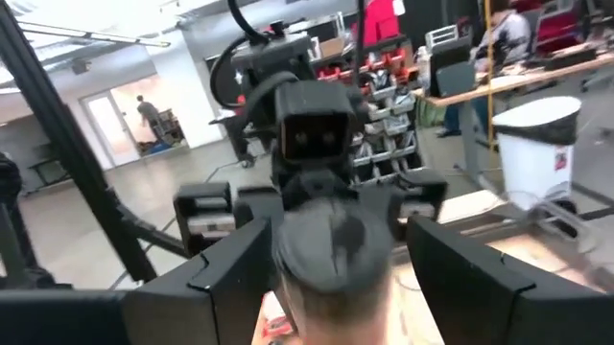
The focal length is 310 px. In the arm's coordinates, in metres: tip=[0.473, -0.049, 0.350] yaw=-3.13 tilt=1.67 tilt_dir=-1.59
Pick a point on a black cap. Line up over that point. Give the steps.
Black cap: pixel (330, 243)
Where the gripper would land: (346, 254)
Gap right in the image ≈ -0.004 m
Gap up in the image ≈ 0.005 m
Image right, in the arm's axes = (cos(yaw), sin(yaw)) = (cos(-3.13), sin(-3.13)) = (-1.000, -0.012)
Image up, in the arm's axes = (-sin(yaw), cos(yaw)) = (0.012, -1.000)
Move = gap right × image right + gap up × image up = -0.004 × (-1.000, -0.012) + 0.005 × (0.012, -1.000) = (0.004, -0.005) m
Goal = tip + move = (0.473, -0.049) + (0.004, -0.005) = (0.477, -0.054) m
Length of the move = √(0.004² + (-0.005)²) = 0.006 m
Lined up before moving (within 0.02 m)? 0.006 < 0.02, so yes
